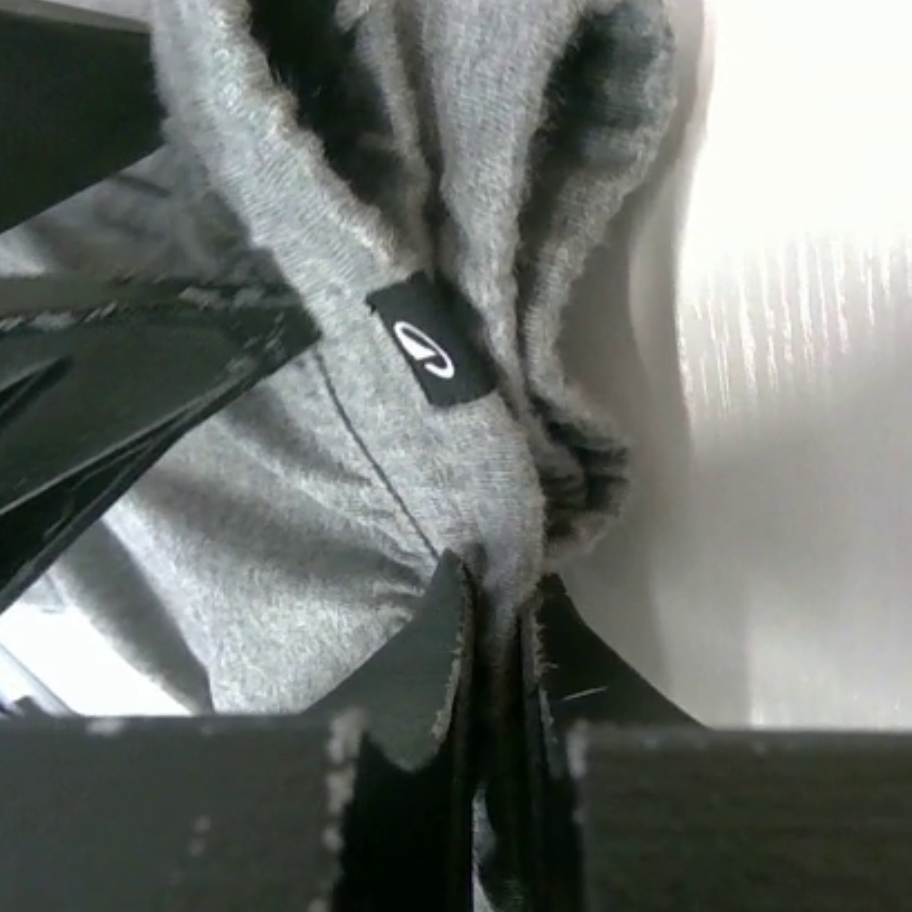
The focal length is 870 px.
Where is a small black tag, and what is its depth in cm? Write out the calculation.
Location: (423, 323)
Endpoints: (404, 283), (476, 399)
Size in pixels = √((476 − 404)² + (399 − 283)²) = 137 px
True size ≈ 2.2 cm
Distance = focal length × true size / size in pixels = 870 × 2.2 / 137 = 14.0 cm
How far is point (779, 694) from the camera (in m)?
0.144
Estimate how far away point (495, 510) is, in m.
0.135
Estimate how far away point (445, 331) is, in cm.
13.8
